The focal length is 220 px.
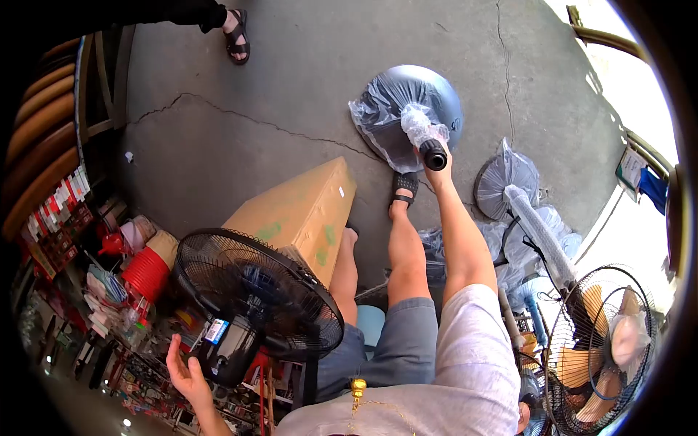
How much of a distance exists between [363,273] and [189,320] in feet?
7.081

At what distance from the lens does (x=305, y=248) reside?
439 mm

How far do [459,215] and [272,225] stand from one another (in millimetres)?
439

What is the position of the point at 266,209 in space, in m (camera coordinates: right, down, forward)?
(-0.243, -0.033, 0.688)

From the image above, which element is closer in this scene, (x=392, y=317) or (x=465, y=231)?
(x=465, y=231)

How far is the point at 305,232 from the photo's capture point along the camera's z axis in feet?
1.499

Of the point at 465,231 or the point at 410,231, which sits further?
the point at 410,231

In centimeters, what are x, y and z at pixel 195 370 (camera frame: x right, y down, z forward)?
(-23.0, 23.6, 23.2)

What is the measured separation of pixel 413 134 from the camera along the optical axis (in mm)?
470

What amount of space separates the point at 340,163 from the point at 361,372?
67.6 centimetres

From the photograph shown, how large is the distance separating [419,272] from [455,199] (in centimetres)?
26.6

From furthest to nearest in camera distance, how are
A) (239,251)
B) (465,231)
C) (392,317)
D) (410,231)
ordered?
(410,231) → (392,317) → (239,251) → (465,231)

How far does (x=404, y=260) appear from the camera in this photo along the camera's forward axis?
0.621 meters

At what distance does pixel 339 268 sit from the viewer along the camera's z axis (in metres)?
0.817

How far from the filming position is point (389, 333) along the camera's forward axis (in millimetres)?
497

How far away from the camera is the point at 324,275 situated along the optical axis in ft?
1.521

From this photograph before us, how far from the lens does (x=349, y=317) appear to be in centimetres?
67.2

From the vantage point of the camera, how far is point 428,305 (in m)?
0.494

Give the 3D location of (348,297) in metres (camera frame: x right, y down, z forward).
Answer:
(0.020, 0.264, 0.738)

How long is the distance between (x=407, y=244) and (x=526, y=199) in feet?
1.759

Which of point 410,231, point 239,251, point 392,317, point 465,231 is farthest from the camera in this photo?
point 410,231

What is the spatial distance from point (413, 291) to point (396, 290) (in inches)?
2.11
